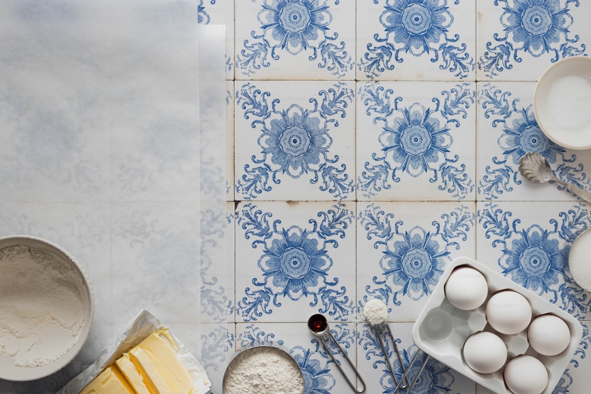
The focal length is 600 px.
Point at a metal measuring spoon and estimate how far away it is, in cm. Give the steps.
Pixel: (380, 329)
Opposite edges: (370, 299), (405, 388)
Size in the image = sqrt((405 - 370)^2 + (388 - 299)^2) = 96 px
Physical size: about 10.1 cm
Distance from the camera = focal length * physical size / size in the image = 600 * 10.1 / 96 = 63.1 cm
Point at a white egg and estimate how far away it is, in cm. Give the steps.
Pixel: (508, 312)
Opposite edges: (487, 302), (529, 322)
Size in the image = sqrt((529 - 487)^2 + (322 - 302)^2) = 47 px
Physical size: about 4.6 cm
Distance from the camera = focal length * physical size / size in the image = 600 * 4.6 / 47 = 58.7 cm
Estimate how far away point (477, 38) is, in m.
0.644
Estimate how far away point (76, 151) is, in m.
0.631
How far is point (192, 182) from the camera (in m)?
0.634
